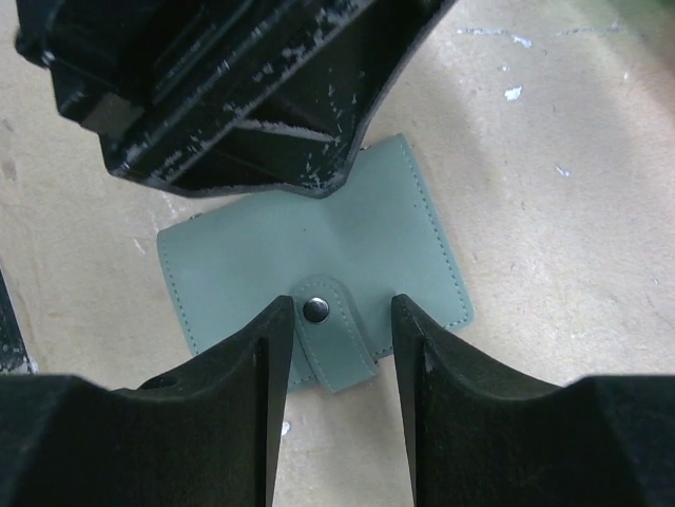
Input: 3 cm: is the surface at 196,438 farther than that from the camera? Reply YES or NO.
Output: YES.
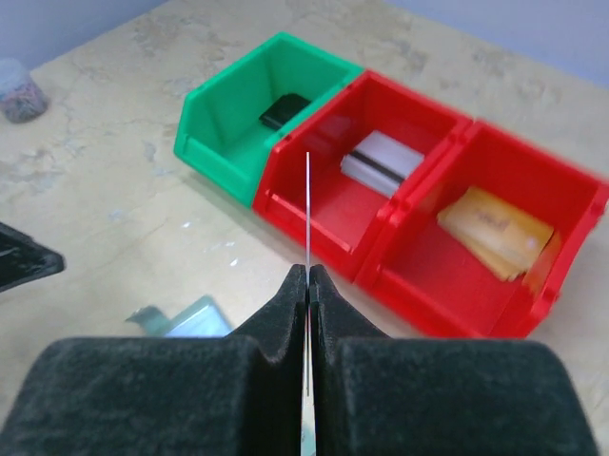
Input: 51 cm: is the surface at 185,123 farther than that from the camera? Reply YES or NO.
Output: NO.
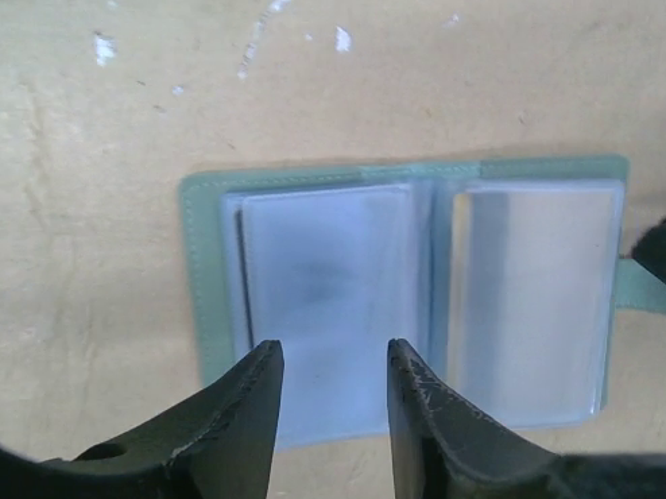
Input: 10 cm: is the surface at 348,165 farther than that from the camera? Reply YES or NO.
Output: YES.
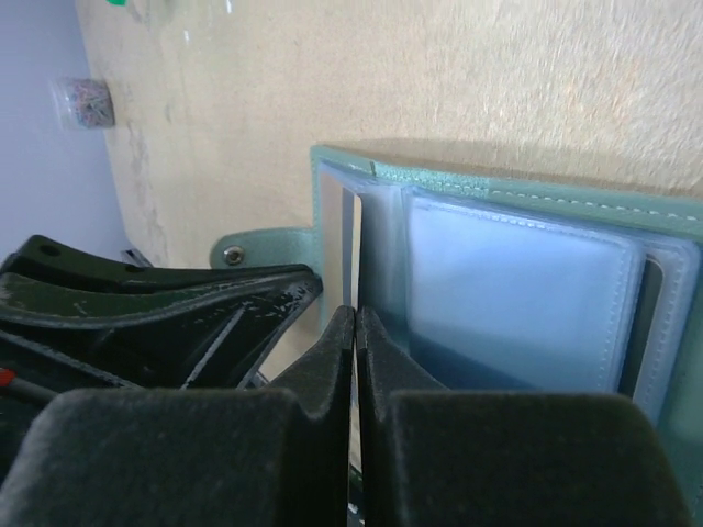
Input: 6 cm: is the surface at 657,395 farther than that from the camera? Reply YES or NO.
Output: YES.
